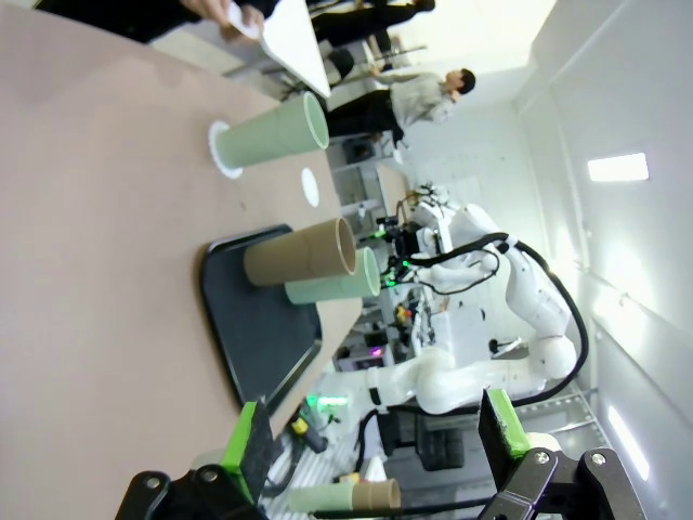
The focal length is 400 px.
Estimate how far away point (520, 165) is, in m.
4.626
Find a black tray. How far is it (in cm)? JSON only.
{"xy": [267, 336], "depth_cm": 62.0}
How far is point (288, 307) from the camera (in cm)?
71.4
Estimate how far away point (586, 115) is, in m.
2.998
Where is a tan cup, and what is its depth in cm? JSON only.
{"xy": [321, 249], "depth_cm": 54.4}
